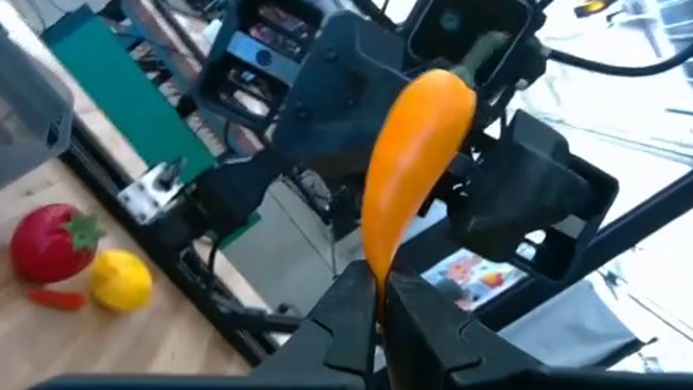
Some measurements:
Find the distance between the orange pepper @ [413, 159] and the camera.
99 millimetres

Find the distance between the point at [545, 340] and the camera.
2660 millimetres

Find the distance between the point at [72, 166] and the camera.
550 millimetres

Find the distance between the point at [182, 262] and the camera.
601 millimetres

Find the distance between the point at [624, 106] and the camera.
3358 millimetres

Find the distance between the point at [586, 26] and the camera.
3336 millimetres

